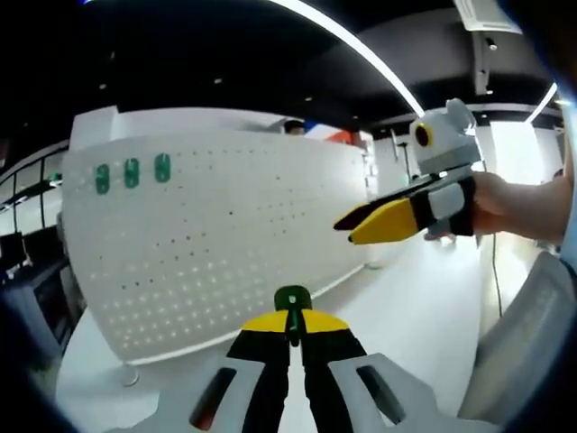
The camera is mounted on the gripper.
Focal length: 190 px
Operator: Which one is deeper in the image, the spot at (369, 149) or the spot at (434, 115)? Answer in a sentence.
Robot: Of the spot at (434, 115) and the spot at (369, 149), the camera is farther from the spot at (369, 149).
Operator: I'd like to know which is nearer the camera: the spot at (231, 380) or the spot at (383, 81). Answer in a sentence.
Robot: Of the two, the spot at (231, 380) and the spot at (383, 81), the one nearest the camera is the spot at (231, 380).
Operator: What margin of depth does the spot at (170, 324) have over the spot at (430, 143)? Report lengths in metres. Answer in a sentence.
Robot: The distance from the camera to the spot at (170, 324) minus the distance to the spot at (430, 143) comes out to 0.094 meters.
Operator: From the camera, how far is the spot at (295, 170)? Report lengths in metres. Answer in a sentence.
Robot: Relative to the camera, the spot at (295, 170) sits at a depth of 0.383 meters.
